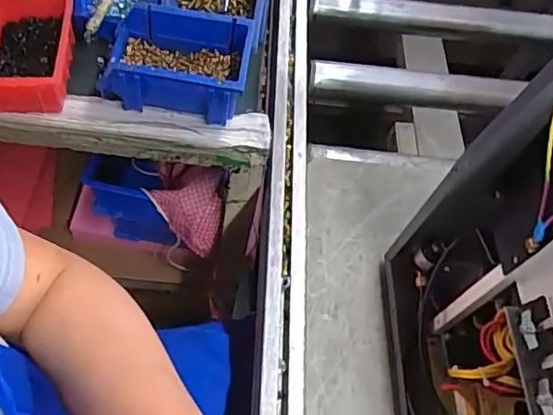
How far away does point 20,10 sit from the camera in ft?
1.958

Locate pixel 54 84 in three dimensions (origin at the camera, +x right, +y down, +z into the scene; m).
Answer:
(-0.230, -0.127, 0.529)

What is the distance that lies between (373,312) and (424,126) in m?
0.656

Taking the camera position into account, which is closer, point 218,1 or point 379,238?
point 379,238

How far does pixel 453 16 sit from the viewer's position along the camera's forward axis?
83.5cm

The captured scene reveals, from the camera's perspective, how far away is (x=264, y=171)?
611 millimetres

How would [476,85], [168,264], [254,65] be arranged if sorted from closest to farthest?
[254,65] → [476,85] → [168,264]

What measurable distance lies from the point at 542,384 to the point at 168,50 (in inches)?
19.20

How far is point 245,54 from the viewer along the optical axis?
558 millimetres

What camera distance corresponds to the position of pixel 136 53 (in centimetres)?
60.8

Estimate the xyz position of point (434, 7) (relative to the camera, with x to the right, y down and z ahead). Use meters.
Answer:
(0.239, -0.305, 0.841)

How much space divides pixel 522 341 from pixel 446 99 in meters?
0.446

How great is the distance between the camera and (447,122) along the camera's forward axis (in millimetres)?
1093

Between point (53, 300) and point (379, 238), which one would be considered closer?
point (53, 300)

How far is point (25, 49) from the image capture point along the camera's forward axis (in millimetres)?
592

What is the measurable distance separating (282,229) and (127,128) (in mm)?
204

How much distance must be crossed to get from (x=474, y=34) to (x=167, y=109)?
0.516 meters

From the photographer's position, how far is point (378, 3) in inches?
32.30

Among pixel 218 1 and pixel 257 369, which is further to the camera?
pixel 218 1

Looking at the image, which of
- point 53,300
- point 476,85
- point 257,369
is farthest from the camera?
point 476,85

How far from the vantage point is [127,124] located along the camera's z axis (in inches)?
22.88

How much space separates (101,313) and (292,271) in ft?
0.840

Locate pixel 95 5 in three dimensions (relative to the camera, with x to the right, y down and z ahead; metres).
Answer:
(-0.219, -0.246, 0.623)
